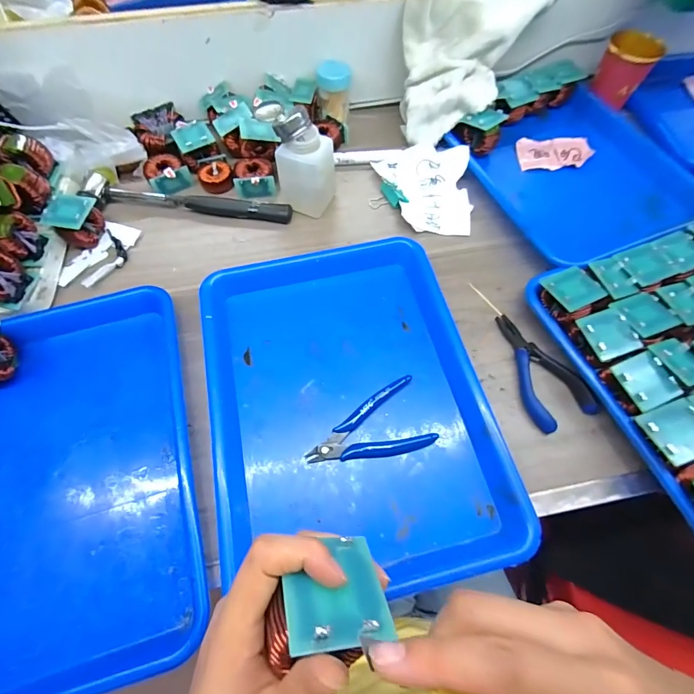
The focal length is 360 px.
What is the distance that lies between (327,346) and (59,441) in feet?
0.89

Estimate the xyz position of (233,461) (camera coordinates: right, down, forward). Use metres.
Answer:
(-0.101, 0.102, 0.326)

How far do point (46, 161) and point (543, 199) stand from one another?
2.051 ft

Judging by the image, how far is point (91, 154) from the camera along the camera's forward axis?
43.9cm

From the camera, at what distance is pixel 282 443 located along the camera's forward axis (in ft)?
1.13

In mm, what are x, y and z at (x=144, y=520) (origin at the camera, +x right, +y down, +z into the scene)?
(-176, 151, 317)

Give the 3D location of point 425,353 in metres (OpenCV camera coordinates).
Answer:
(0.082, 0.007, 0.379)

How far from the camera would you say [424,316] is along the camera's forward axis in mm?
394

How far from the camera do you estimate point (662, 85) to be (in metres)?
0.63

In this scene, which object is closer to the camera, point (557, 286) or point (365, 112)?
point (557, 286)

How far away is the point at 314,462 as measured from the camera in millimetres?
337

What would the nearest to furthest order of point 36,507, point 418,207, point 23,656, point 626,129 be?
1. point 23,656
2. point 36,507
3. point 418,207
4. point 626,129

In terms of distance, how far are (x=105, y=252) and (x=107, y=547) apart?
33.1 cm

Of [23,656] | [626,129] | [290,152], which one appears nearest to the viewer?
[23,656]

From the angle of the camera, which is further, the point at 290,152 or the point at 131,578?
the point at 290,152

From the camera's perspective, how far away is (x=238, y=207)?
462mm

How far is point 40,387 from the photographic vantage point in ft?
1.21

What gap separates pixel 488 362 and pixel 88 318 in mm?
420

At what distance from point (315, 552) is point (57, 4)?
962 millimetres

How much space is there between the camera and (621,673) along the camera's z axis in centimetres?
12.0

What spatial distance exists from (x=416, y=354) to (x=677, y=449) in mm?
223

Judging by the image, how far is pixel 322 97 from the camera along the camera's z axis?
516 millimetres

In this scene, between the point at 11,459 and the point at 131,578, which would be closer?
the point at 131,578
